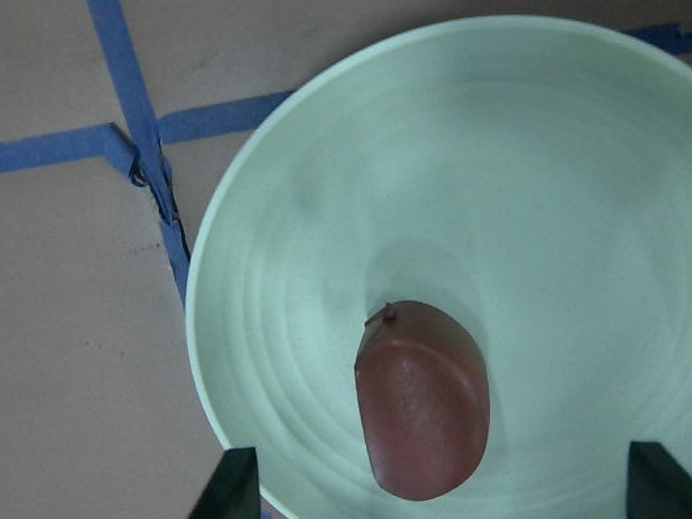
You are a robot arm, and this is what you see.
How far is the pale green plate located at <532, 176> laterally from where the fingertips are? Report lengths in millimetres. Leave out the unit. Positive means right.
33
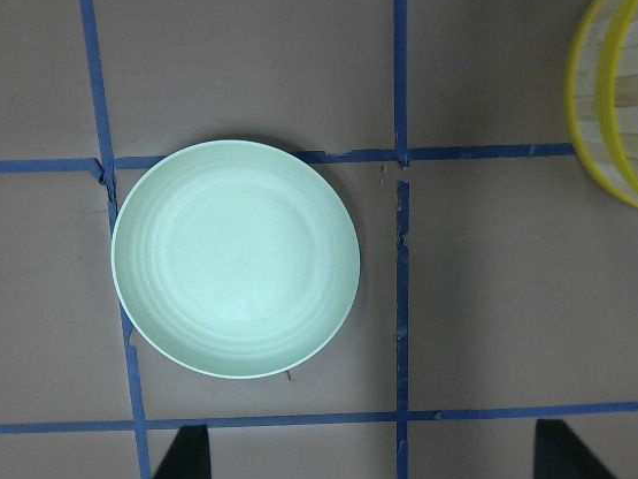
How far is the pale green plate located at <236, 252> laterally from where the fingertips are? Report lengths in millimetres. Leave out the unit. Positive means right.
-91
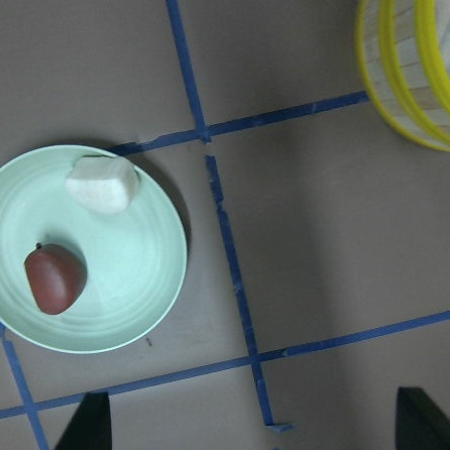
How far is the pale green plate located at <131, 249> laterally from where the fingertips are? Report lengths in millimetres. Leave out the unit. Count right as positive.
-94
